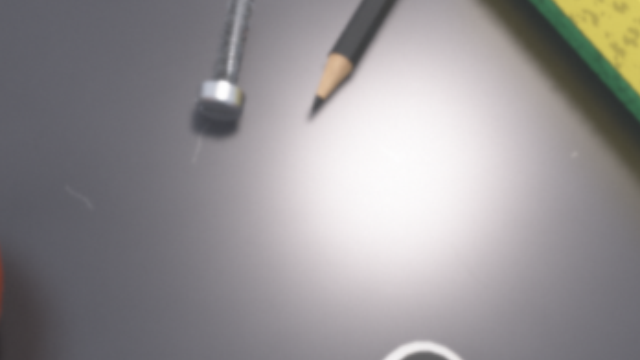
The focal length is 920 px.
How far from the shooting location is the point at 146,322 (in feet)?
0.654

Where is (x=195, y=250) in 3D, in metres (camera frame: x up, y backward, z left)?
(-0.016, -0.206, 0.028)

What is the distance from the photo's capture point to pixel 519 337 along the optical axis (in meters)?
0.205

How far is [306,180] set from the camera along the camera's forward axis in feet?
0.705

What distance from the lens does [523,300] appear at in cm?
20.9

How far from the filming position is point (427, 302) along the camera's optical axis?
207 mm

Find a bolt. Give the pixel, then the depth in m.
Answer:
(227, 65), 0.215 m

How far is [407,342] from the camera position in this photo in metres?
0.203

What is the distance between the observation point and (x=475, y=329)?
205mm

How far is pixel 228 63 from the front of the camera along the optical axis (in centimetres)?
21.5
